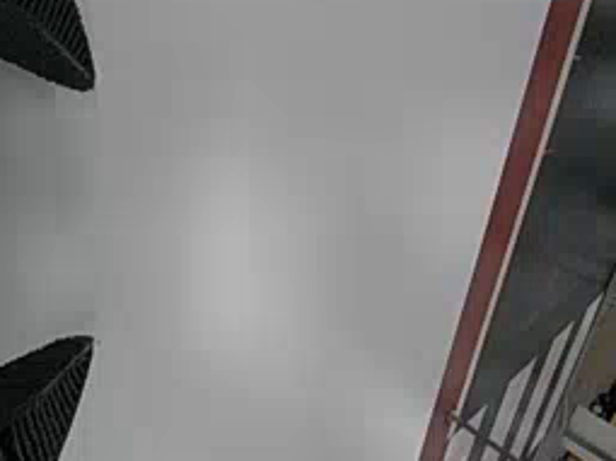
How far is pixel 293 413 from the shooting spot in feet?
1.276

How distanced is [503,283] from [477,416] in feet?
4.242

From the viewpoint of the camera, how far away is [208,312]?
28.1 centimetres

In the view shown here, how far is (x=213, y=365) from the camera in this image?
0.302 metres

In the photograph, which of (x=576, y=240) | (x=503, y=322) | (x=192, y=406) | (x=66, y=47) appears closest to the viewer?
(x=66, y=47)

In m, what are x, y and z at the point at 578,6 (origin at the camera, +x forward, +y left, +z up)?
(2.499, -1.306, 1.087)

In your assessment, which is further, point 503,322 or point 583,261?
point 583,261

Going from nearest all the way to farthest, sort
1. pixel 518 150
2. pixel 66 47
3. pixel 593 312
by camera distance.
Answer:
pixel 66 47
pixel 518 150
pixel 593 312

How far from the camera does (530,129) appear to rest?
2.651m

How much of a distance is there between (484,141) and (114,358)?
336 millimetres

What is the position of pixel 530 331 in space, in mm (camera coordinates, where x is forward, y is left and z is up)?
(4189, -1755, -801)

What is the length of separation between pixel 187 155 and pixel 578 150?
11.879 ft

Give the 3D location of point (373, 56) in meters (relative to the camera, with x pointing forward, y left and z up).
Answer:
(0.296, -0.037, 0.099)

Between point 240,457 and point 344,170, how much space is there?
208 millimetres

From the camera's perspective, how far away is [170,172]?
22.8 cm

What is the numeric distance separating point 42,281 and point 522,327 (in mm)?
4195

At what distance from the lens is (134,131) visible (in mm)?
207

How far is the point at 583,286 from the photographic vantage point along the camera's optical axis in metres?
5.046

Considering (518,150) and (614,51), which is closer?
(518,150)

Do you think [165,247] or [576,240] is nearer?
[165,247]

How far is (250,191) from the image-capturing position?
0.268 metres

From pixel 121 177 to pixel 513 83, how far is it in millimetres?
349

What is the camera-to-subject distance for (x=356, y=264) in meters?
0.369
